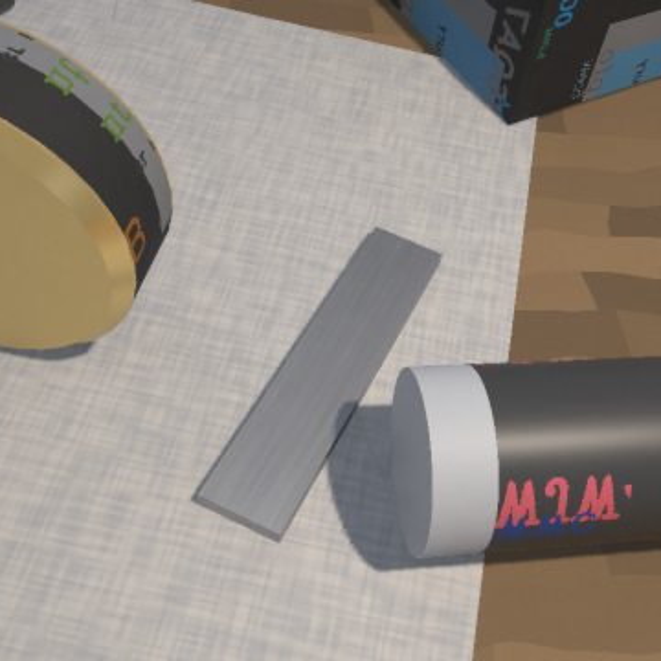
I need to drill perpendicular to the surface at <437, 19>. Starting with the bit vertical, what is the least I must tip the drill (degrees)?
90
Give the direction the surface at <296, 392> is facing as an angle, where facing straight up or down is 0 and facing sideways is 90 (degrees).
0
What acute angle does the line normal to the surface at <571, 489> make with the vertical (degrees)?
51
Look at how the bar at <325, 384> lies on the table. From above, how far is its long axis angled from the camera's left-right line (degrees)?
64
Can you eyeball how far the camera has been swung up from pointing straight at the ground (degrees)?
38
